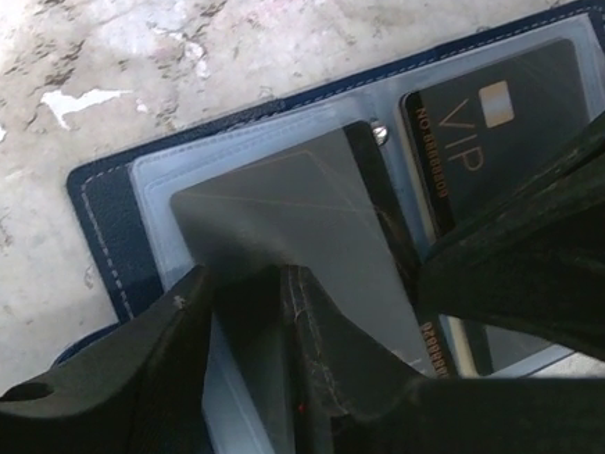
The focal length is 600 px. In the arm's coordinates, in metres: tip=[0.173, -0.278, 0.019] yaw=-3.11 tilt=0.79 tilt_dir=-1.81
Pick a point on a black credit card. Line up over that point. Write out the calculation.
Black credit card: pixel (496, 118)
Spot straight below the gripper: (241, 273)
Error right in the image ≈ 0.070 m
Error up in the image ≈ 0.039 m
Image right, in the arm's axes = (cos(yaw), sin(yaw)) = (cos(-3.11), sin(-3.11)) = (-1.000, -0.032)
Image up, in the arm's axes = (-sin(yaw), cos(yaw)) = (0.032, -1.000)
Move = error right × image right + error up × image up = 0.070 × (-1.000, -0.032) + 0.039 × (0.032, -1.000) = (-0.069, -0.041) m
New position = tip + move = (0.173, -0.278) + (-0.069, -0.041) = (0.104, -0.319) m
Distance to move = √((-0.069)² + (-0.041)²) = 0.080 m
Lined up to begin with (within 0.02 m)? 0.080 ≥ 0.02, so no
